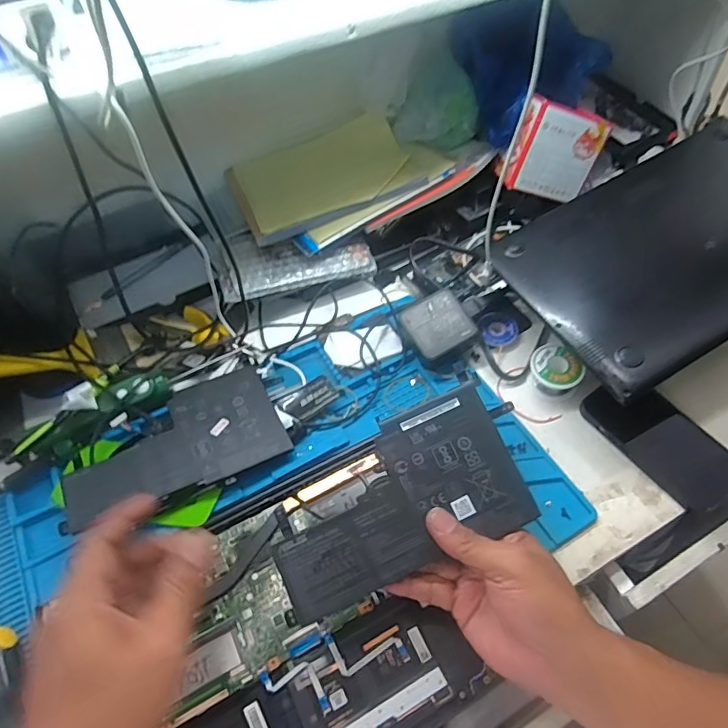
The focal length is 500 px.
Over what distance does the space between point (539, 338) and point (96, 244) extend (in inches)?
20.83

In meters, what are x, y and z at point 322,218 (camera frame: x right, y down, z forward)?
(-0.044, -0.161, 0.585)

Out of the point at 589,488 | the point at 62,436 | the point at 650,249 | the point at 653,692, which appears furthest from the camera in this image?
the point at 650,249

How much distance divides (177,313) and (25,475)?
0.727 ft

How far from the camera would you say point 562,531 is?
42.1 cm

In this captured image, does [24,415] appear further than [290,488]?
Yes

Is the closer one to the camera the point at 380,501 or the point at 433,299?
the point at 380,501

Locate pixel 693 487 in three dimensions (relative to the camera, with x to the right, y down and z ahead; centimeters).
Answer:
(48.0, 18.0, 68.0)

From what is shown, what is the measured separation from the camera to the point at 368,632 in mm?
385

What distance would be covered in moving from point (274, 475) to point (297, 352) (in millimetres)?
145

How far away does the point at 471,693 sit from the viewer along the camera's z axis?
0.348 metres

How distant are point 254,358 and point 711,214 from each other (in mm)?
565

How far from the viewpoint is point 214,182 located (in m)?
0.656

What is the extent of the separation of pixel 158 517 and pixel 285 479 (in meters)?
0.112

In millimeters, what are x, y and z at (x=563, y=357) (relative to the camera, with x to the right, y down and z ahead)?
(205, -6, 501)

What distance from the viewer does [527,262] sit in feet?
1.718

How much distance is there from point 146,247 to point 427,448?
472mm

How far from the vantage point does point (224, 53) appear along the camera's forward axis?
399mm

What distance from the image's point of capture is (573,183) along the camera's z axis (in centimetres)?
59.6

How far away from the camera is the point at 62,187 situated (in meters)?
0.590

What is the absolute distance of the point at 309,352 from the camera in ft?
1.849

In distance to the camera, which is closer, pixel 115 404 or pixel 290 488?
pixel 290 488

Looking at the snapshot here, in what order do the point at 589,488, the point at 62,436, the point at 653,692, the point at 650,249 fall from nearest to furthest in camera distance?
the point at 653,692 → the point at 589,488 → the point at 62,436 → the point at 650,249
